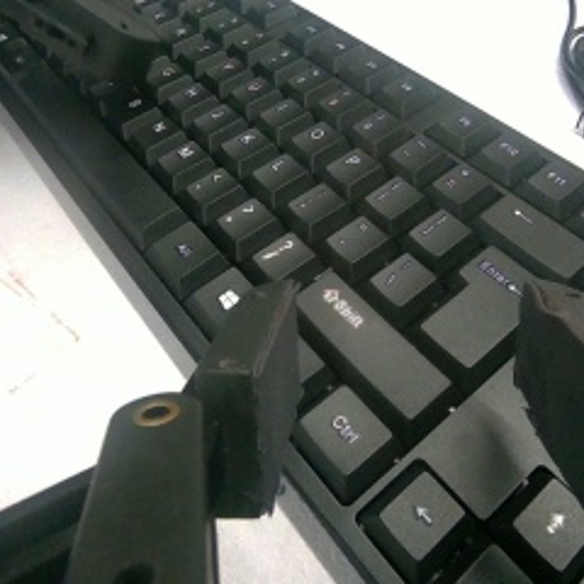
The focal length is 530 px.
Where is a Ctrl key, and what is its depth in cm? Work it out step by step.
Location: (341, 439)
Endpoints: (318, 408), (374, 478)
Apparent size = √((374 − 318)² + (478 − 408)²) = 90 px
Actual size ≈ 2.0 cm
Distance from the camera = focal length × actual size / apparent size = 530 × 2.0 / 90 = 11.8 cm
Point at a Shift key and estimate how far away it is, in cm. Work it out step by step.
Location: (395, 380)
Endpoints: (347, 379), (395, 331)
Apparent size = √((395 − 347)² + (379 − 331)²) = 68 px
Actual size ≈ 1.7 cm
Distance from the camera = focal length × actual size / apparent size = 530 × 1.7 / 68 = 13.2 cm
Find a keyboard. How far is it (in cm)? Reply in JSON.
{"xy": [285, 161], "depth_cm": 17.0}
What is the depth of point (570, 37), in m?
0.24
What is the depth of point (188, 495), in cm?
5.4
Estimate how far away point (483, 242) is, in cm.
15.3
